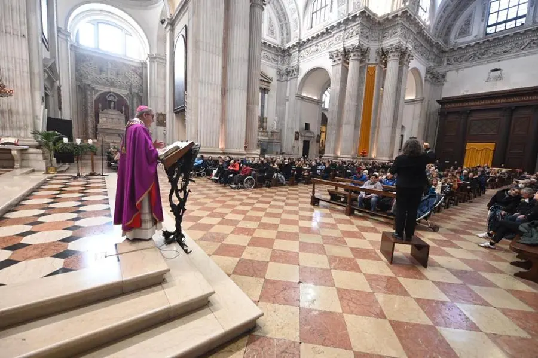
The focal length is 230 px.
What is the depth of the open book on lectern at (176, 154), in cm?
239.6
